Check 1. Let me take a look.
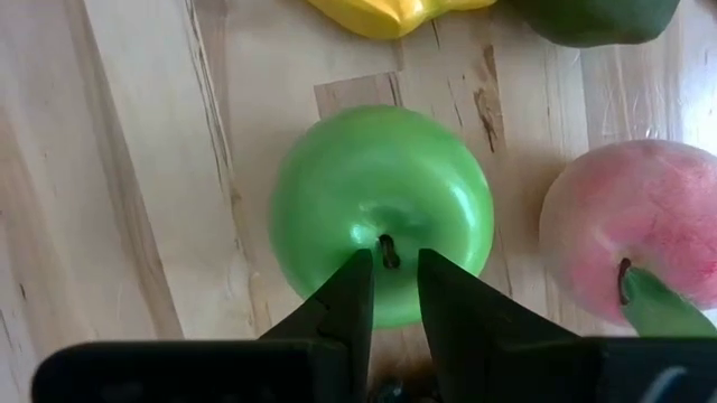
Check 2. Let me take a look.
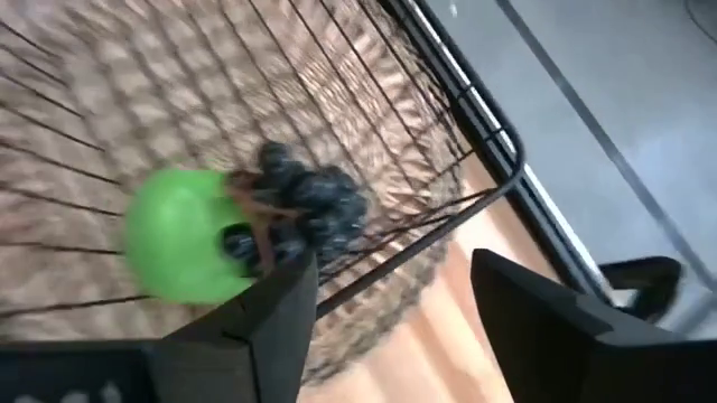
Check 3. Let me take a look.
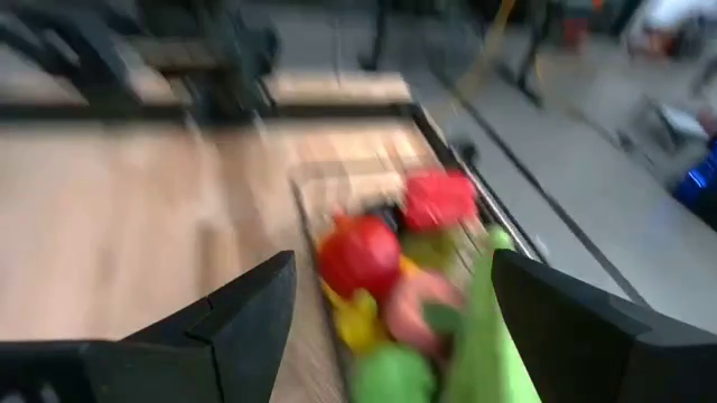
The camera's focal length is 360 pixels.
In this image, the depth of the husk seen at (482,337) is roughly 25 cm.
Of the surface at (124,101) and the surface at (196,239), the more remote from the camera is the surface at (124,101).
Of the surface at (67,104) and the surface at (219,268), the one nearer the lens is the surface at (219,268).
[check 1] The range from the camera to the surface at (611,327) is 20 cm.
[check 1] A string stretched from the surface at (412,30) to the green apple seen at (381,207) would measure 10 cm.
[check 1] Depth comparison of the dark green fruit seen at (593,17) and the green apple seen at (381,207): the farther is the dark green fruit.
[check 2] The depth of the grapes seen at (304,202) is 21 cm.
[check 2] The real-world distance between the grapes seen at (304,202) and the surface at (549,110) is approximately 157 cm.
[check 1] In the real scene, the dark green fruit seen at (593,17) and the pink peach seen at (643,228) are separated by 8 cm, point to point.
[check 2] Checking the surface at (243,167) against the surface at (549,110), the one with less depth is the surface at (243,167).
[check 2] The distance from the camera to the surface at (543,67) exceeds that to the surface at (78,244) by 135 cm.
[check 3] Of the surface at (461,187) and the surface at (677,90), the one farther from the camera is the surface at (677,90).
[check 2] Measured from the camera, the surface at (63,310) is 22 cm away.
